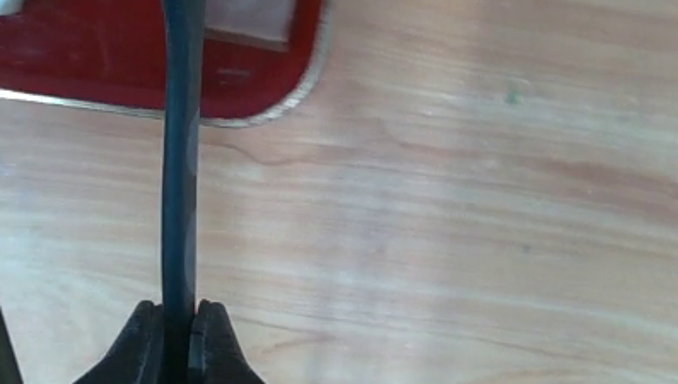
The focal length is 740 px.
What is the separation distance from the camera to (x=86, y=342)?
255 mm

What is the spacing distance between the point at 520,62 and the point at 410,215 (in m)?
0.06

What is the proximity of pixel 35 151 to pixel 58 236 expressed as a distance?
1.23 inches

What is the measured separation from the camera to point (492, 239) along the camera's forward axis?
27.4 centimetres

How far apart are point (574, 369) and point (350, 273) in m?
0.09

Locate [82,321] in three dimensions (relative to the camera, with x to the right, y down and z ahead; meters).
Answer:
(-0.093, 0.047, 0.254)

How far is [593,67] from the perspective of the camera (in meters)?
0.27

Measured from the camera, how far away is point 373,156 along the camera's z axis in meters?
0.26

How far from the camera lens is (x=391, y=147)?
0.26m

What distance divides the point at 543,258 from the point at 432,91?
0.238 ft

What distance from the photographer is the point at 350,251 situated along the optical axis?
0.27 m

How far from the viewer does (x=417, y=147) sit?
0.27 metres

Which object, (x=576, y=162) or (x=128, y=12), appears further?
(x=576, y=162)

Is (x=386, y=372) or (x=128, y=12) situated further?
(x=386, y=372)

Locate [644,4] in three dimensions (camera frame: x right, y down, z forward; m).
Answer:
(0.102, -0.063, 0.273)

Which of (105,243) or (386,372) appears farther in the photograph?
(386,372)

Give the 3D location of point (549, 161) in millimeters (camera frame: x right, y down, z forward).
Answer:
(72, -10, 274)

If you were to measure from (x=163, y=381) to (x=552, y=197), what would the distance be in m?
0.20

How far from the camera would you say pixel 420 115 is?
265 millimetres

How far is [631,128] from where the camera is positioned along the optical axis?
277 mm

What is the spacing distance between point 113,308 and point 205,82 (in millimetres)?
87
